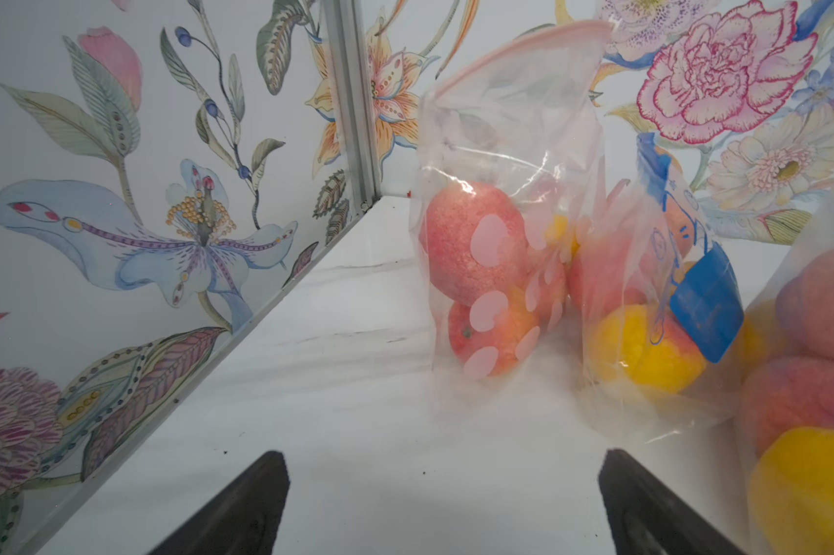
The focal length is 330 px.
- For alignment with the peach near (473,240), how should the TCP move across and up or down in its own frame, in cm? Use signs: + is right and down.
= 1.4, -3.2
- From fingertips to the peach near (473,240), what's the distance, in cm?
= 10.1
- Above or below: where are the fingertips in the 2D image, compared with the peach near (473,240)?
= below
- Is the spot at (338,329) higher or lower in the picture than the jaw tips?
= higher
